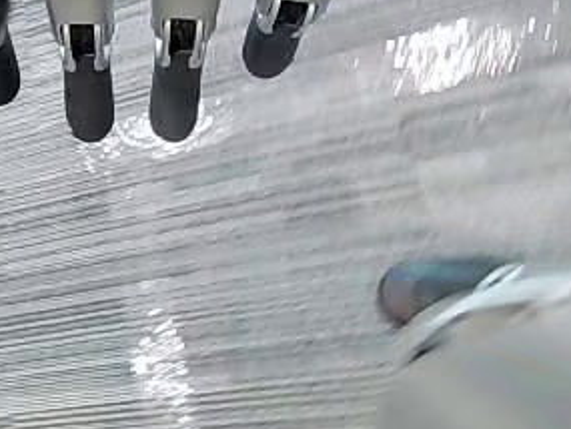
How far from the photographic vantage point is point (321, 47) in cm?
55.8

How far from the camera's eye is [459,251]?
1.797 feet

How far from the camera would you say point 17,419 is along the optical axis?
24.46 inches

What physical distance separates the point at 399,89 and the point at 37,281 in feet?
1.33

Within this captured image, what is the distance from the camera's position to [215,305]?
1.904 feet

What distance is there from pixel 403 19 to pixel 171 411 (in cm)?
41.8

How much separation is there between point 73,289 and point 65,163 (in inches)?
5.21

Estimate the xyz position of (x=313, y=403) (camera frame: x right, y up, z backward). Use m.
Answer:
(0.020, -0.162, -0.568)

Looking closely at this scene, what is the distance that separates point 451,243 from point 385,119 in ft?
0.38

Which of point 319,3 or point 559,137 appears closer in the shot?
point 319,3

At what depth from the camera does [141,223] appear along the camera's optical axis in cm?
59.0

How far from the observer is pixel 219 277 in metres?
0.58

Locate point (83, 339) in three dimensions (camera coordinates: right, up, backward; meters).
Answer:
(-0.205, -0.129, -0.605)

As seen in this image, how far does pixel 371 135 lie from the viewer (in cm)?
55.2

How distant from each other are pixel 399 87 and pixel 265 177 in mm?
139

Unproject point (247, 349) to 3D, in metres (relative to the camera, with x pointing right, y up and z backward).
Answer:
(-0.037, -0.122, -0.576)

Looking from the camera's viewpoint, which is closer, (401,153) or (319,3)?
(319,3)

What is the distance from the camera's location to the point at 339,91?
556 mm

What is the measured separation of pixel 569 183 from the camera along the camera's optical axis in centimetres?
53.5

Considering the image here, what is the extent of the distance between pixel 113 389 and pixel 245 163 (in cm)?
26.2
